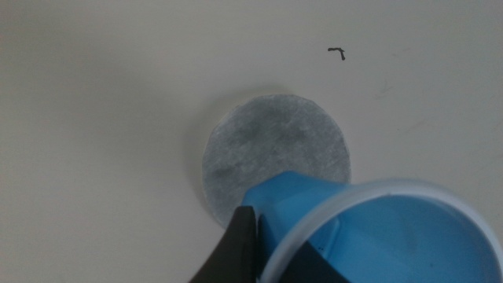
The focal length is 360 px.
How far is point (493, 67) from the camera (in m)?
0.240
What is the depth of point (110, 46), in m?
0.203
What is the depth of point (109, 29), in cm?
20.3
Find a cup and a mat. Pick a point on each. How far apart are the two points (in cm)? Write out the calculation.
Cup: pixel (377, 235), depth ≈ 18.4 cm
Mat: pixel (274, 149), depth ≈ 20.4 cm
Difference in the image plane ≈ 6.7 cm
Depth difference = 20.4 - 18.4 = 2.0 cm
Total distance = √(difference in the image plane² + depth difference²) = √(6.7² + 2.0²) = 7.0 cm
